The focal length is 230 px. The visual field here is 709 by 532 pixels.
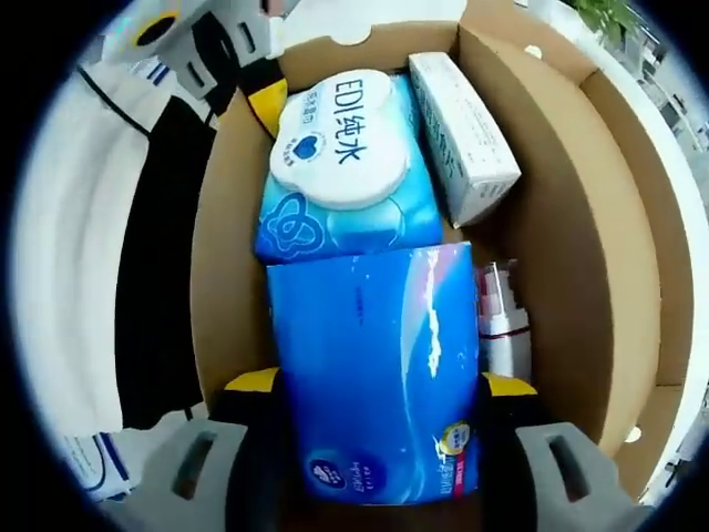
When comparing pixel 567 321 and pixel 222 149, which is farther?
pixel 222 149

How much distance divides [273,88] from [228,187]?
7.5 cm

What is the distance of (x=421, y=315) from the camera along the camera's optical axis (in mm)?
84

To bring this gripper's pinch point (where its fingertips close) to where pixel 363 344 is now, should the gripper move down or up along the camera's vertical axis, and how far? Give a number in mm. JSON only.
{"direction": "up", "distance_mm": 28}

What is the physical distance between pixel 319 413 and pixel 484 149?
13.6 cm

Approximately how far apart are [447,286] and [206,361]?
0.332 ft

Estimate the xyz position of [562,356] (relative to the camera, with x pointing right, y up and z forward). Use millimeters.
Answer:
(86, -38, 74)

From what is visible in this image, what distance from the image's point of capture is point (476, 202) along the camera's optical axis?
0.108m

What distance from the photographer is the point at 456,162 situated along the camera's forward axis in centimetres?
9.6

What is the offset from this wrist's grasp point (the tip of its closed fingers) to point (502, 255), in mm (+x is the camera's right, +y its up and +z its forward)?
(71, 65, 2)

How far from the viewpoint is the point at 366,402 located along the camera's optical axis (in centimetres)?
8.0

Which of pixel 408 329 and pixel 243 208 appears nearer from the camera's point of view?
pixel 408 329

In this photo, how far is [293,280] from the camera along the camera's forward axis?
3.61 inches

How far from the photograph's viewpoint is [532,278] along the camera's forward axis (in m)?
0.098

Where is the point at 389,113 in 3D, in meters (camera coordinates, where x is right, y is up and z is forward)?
(0.010, 0.084, 0.104)

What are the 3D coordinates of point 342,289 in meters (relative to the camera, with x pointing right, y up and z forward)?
(-0.011, -0.007, 0.087)

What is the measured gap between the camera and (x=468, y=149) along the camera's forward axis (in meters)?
0.089

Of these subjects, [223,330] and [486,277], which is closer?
[223,330]

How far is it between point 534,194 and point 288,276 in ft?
0.382

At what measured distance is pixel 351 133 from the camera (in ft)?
0.339

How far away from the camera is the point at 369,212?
0.103 m

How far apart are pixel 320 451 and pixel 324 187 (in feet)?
0.389

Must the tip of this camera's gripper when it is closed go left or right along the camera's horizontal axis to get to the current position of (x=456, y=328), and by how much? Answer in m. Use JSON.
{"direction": "right", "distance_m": 0.022}

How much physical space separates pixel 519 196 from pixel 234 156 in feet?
0.508

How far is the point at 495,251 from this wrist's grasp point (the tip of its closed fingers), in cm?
9.9
